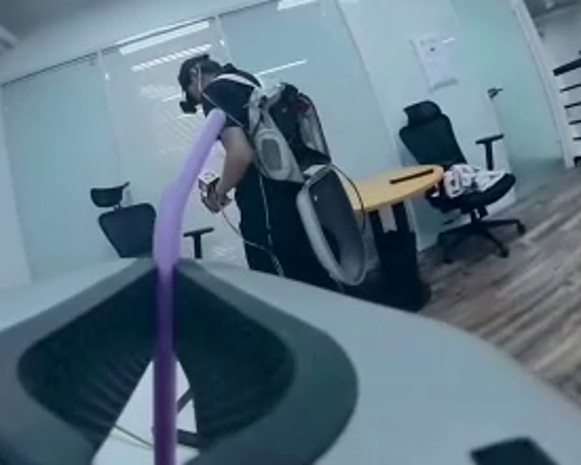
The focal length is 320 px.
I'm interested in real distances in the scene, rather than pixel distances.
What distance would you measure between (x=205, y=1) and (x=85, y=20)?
1.150 metres

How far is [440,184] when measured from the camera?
2387 mm

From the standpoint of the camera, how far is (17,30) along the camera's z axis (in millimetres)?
1784

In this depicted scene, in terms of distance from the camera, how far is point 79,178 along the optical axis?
7.377ft

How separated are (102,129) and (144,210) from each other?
78.3 centimetres

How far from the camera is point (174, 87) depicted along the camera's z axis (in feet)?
7.402

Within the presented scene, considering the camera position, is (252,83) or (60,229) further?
(60,229)

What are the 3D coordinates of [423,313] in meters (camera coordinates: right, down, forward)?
(0.780, 0.496, 2.033)

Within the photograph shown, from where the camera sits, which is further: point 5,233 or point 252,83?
point 5,233

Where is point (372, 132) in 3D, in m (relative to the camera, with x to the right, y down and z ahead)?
(0.702, -0.773, 2.626)

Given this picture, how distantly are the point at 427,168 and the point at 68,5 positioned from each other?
323.5 cm

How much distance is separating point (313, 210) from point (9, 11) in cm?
333.3

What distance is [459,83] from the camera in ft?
8.869

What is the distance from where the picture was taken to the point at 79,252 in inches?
93.76

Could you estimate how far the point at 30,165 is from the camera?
6.998 feet

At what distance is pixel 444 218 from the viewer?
2813 millimetres

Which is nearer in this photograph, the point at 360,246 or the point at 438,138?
the point at 360,246

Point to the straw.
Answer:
(165, 273)
